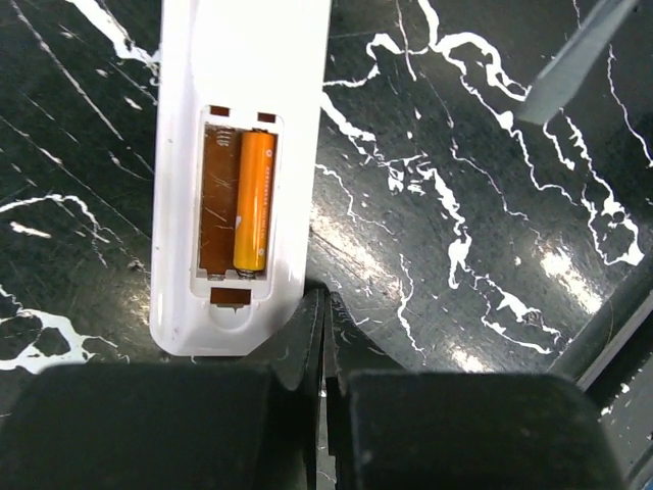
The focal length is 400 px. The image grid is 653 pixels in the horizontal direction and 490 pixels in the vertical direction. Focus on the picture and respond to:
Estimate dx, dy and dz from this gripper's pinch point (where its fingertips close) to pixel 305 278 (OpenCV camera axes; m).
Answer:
(-0.007, -0.008, 0.001)

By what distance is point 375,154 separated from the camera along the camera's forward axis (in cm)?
15.0

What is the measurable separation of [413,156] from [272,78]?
0.062m

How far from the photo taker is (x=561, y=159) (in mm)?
171

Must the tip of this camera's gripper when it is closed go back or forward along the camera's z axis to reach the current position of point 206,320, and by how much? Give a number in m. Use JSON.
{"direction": "back", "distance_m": 0.022}

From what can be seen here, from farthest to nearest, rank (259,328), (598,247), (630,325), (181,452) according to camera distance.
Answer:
(630,325) → (598,247) → (259,328) → (181,452)

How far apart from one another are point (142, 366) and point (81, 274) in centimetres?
11.7

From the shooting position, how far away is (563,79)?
0.165m

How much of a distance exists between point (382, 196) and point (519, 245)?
0.068 meters

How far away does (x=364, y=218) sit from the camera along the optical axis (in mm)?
153

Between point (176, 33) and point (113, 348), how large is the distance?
0.341 feet

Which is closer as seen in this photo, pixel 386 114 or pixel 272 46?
pixel 272 46

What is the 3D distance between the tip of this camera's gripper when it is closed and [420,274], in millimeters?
43

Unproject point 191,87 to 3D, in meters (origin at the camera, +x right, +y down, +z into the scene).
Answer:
(-0.040, -0.047, 0.114)

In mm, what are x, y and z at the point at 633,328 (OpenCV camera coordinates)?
(160, 42, 206)

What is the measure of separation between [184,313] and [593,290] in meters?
0.182

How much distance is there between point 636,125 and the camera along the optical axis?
178 millimetres

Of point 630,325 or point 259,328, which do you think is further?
point 630,325

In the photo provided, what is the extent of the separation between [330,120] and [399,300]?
7.5 centimetres

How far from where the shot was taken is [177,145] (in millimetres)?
118

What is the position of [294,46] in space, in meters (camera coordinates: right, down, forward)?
(-0.010, -0.061, 0.120)

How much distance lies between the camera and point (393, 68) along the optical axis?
146mm

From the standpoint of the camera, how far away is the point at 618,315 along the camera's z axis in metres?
0.201

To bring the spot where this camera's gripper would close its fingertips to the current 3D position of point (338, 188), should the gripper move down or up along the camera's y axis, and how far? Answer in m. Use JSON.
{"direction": "up", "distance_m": 0.042}

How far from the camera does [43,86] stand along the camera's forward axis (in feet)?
0.394

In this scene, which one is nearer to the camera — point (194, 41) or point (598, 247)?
point (194, 41)

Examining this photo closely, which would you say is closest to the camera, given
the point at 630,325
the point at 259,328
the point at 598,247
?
the point at 259,328
